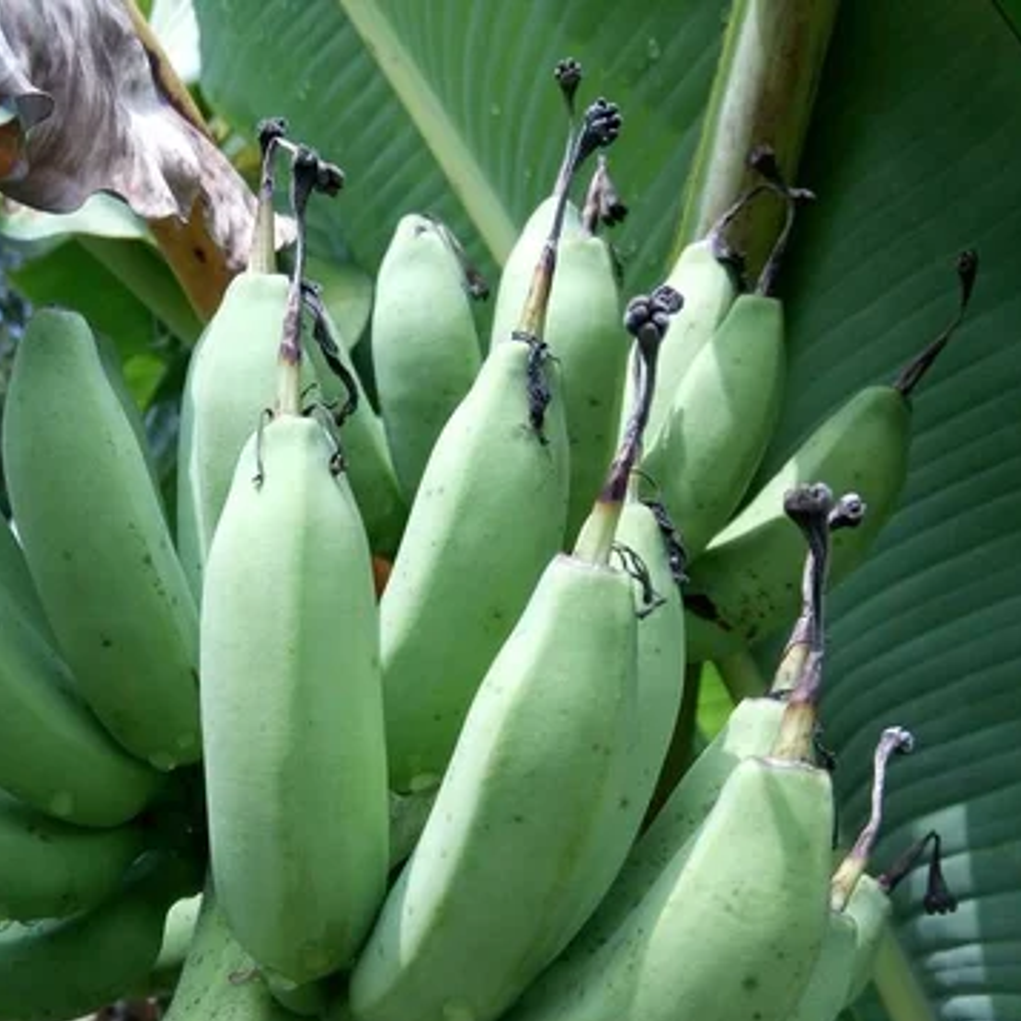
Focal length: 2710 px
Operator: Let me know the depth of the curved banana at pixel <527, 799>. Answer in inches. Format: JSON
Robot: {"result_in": 20.8}
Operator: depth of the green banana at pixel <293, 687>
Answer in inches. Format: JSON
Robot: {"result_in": 21.1}
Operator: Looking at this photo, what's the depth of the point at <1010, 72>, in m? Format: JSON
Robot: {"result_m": 0.716}
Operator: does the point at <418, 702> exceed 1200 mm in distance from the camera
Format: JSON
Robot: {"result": false}
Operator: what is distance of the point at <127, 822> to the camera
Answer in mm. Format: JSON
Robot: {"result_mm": 627}
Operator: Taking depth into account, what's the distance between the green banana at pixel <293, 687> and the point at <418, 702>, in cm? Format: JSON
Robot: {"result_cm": 4.4}
